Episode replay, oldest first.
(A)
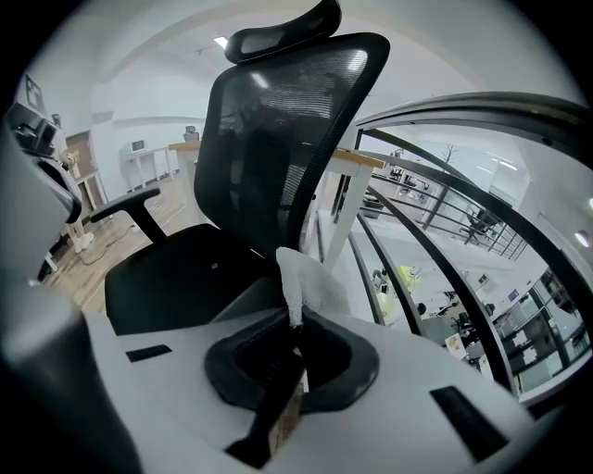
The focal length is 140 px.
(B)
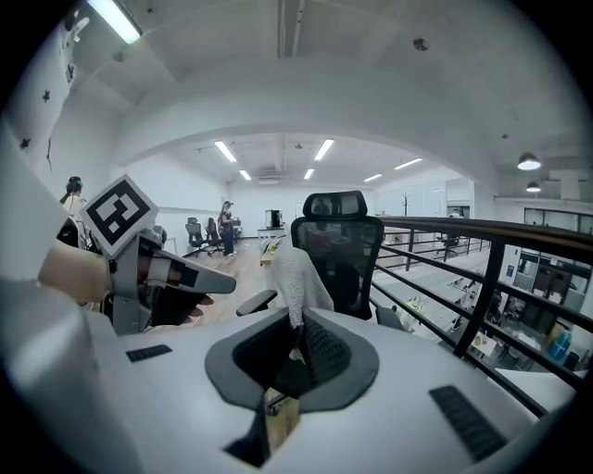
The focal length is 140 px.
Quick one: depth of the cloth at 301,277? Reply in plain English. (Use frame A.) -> It's 11.8 cm away.
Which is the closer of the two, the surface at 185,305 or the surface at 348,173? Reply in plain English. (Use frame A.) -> It's the surface at 185,305.
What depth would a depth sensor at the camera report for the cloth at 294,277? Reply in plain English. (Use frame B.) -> The camera is 11.6 cm from the cloth at 294,277.
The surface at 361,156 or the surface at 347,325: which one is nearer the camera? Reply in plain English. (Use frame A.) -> The surface at 347,325, it seems.
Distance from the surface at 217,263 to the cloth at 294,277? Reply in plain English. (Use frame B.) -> Looks like 362.7 cm.
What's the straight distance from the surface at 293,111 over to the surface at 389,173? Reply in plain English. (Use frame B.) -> My estimate is 504.6 cm.
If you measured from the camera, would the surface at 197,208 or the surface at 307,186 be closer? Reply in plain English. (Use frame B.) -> It's the surface at 197,208.
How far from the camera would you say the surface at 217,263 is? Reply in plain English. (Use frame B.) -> 311.7 cm or so.
